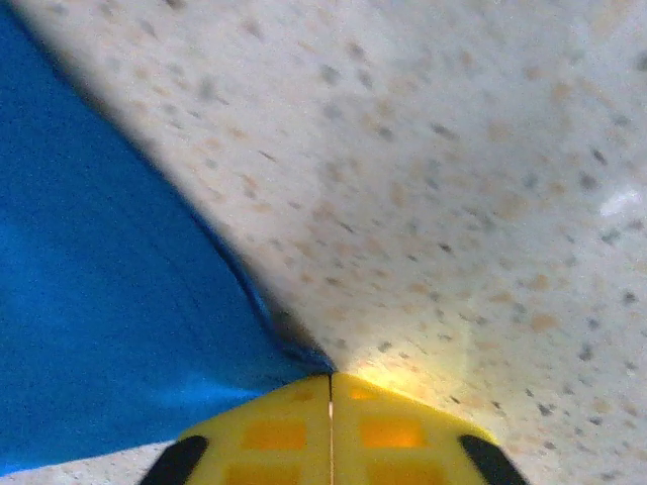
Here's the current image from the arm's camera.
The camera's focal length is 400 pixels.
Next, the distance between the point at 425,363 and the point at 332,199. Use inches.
It's about 1.6 in.
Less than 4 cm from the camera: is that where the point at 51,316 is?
nope
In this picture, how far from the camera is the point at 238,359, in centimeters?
9.2 cm from the camera.
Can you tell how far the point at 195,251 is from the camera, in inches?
It's about 3.2 in away.
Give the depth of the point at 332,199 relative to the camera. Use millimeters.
The camera is 67 mm from the point at 332,199.
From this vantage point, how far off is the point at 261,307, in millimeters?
Estimated at 85 mm.
